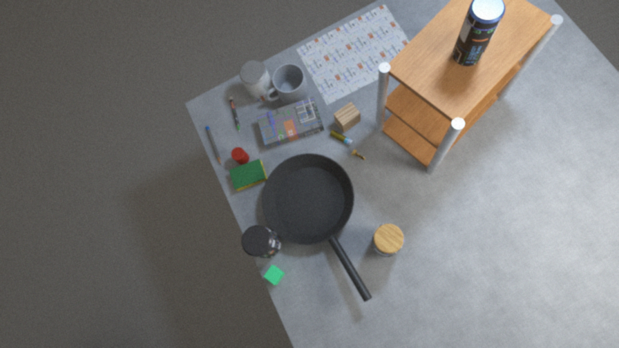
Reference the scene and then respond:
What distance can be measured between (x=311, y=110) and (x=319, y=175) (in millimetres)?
182

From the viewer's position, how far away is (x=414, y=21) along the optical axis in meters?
1.114

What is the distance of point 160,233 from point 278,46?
3.783ft

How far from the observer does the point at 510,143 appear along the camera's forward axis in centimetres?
98.3

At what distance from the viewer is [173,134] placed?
202.4 centimetres

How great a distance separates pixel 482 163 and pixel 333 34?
0.562 m

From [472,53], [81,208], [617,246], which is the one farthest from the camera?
[81,208]

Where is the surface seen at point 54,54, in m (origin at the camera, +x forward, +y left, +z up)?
(2.283, 1.526, 0.716)

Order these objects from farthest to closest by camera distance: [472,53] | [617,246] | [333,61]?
[333,61], [617,246], [472,53]

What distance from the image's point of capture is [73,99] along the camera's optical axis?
2.178 meters

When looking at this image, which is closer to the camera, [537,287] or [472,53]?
[472,53]

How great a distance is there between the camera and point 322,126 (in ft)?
3.409

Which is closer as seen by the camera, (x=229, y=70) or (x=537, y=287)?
(x=537, y=287)

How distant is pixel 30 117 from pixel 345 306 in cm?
219.4

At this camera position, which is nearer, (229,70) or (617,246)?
(617,246)

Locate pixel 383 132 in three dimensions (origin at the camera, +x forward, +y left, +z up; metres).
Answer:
(1.039, -0.200, 0.114)

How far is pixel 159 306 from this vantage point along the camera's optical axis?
5.901 feet

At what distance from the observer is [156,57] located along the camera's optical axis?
7.116 feet

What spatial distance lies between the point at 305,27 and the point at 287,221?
4.628 feet

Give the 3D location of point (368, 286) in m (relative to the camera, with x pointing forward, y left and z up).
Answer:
(0.943, -0.146, -0.279)

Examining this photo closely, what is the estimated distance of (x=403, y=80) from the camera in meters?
0.723

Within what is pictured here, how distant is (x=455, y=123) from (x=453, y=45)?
0.159 m

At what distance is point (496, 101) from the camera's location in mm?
1018
